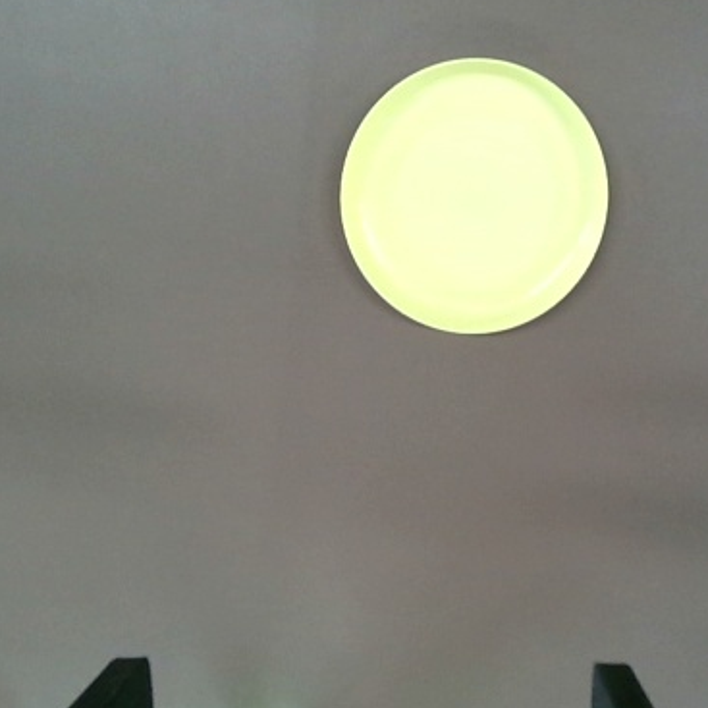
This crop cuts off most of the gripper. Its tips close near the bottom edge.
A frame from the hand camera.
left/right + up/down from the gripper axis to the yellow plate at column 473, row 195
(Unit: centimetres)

4.6 centimetres to the right, 16.8 centimetres up.

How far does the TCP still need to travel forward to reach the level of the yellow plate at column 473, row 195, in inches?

Around 15.2 inches.

